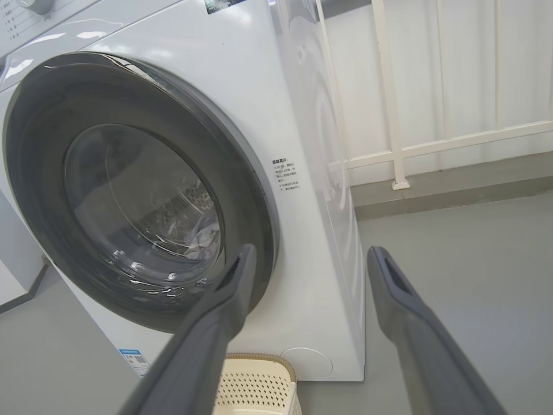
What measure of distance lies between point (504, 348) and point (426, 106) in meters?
0.828

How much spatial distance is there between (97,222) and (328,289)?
44.3 cm

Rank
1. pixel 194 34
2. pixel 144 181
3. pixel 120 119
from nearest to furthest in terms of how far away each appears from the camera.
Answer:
pixel 194 34, pixel 120 119, pixel 144 181

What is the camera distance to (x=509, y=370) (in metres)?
0.464

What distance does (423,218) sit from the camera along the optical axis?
1.012 meters

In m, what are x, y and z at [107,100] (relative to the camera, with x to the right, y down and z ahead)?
(-0.217, -0.138, 0.377)

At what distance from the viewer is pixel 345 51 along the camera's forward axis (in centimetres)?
98.8

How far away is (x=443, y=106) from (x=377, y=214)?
0.469m

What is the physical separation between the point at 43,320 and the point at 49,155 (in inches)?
43.18

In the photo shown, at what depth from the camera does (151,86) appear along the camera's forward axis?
33.5cm

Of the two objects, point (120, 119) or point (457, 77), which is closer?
point (120, 119)

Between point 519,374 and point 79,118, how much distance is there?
0.832 meters

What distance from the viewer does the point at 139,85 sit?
340 millimetres

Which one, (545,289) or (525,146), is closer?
(545,289)

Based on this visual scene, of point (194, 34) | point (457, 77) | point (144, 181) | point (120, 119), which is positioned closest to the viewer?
point (194, 34)

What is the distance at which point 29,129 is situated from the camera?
426 millimetres

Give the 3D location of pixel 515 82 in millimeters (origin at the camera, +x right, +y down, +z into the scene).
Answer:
(834, -437, 884)

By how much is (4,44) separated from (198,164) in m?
0.343

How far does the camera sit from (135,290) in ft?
1.786

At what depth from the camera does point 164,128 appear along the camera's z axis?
1.224ft

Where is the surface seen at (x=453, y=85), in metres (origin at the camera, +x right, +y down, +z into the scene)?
(0.637, -0.440, 0.945)

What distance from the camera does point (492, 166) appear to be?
1.044 metres

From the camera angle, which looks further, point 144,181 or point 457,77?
point 457,77
